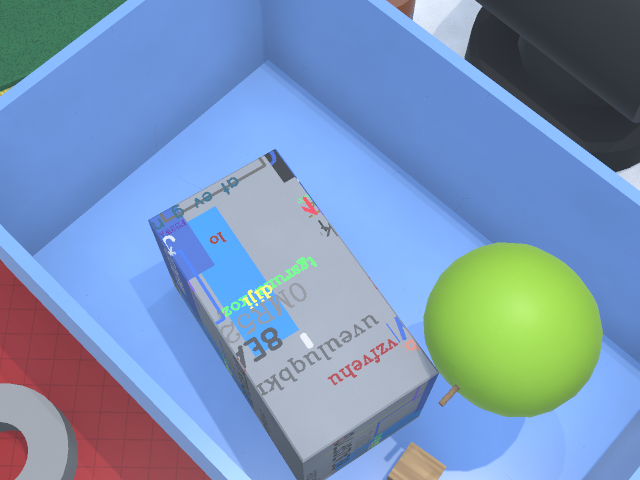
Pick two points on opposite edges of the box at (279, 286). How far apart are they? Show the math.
Real size ~ 14.8 cm
Opposite edges: (214, 183), (378, 443)
Size in pixels = sqrt((378 - 214)**2 + (443 - 183)**2) = 307 px
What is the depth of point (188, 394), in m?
0.45
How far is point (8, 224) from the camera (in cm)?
44.3
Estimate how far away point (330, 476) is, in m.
0.43
